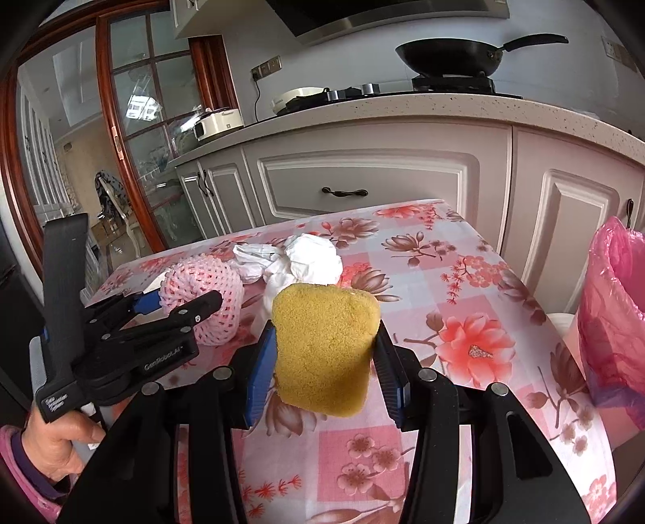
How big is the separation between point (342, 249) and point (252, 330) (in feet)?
0.550

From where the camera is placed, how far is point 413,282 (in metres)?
0.262

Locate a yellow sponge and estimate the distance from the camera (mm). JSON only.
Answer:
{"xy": [327, 343], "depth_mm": 109}

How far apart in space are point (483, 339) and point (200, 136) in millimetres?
1514

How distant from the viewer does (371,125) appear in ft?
1.404

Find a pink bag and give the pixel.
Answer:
[617, 315]

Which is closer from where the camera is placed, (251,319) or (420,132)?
(251,319)

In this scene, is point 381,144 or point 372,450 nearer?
point 372,450

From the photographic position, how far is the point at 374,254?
321 millimetres

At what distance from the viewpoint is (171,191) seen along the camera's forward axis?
138.5 cm

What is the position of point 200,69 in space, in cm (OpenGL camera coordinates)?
(-84.3, 134.0, -112.5)

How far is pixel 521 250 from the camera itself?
1.218ft

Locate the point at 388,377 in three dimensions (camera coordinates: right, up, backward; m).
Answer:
(0.024, -0.042, -0.086)

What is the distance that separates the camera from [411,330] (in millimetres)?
211

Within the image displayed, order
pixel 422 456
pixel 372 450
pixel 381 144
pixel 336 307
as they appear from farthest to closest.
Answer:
pixel 381 144, pixel 372 450, pixel 336 307, pixel 422 456

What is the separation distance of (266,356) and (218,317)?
0.136 metres

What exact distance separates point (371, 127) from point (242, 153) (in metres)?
0.478

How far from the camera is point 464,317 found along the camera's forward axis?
20.6 centimetres

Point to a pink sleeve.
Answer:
(19, 481)

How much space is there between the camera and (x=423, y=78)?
45.7 centimetres
